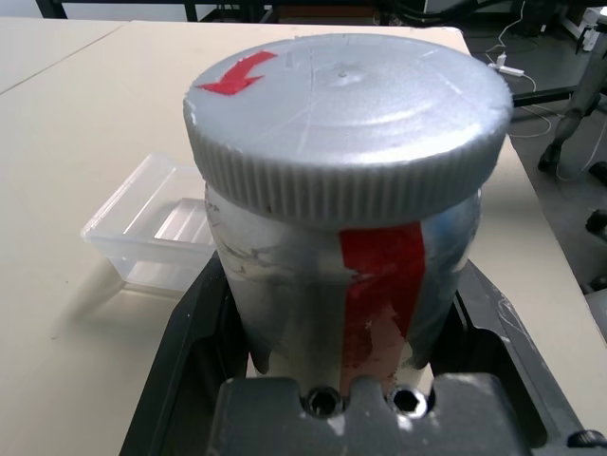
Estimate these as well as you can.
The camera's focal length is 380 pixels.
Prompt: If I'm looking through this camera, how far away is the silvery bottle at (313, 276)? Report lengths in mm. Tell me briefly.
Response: Relative to the camera, the silvery bottle at (313, 276) sits at a depth of 61 millimeters.

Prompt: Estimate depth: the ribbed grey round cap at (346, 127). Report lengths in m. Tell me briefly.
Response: Along the camera's viewing axis, the ribbed grey round cap at (346, 127) is 0.055 meters out.

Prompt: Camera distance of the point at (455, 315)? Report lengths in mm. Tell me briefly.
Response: Along the camera's viewing axis, the point at (455, 315) is 82 millimeters out.

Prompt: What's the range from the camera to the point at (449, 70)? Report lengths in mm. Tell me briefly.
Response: The depth of the point at (449, 70) is 67 millimeters.

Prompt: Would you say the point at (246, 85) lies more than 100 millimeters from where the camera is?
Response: No

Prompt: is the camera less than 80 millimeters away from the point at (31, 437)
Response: No

